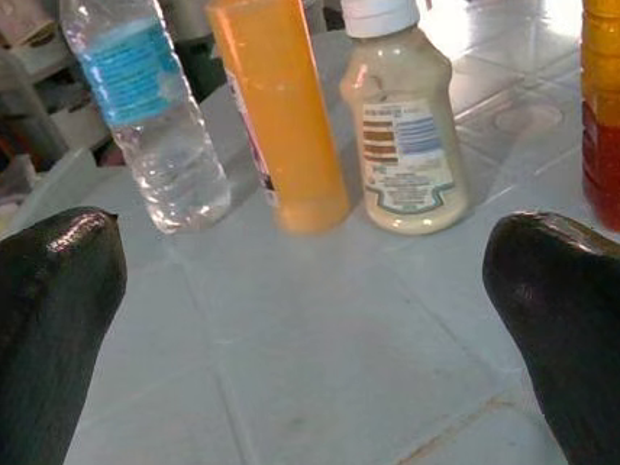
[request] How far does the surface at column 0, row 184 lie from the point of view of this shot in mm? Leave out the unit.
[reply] 1237
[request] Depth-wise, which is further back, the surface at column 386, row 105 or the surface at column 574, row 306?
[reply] surface at column 386, row 105
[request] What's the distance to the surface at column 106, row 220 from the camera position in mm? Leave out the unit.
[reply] 92
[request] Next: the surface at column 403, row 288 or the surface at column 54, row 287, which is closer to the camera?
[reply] surface at column 54, row 287
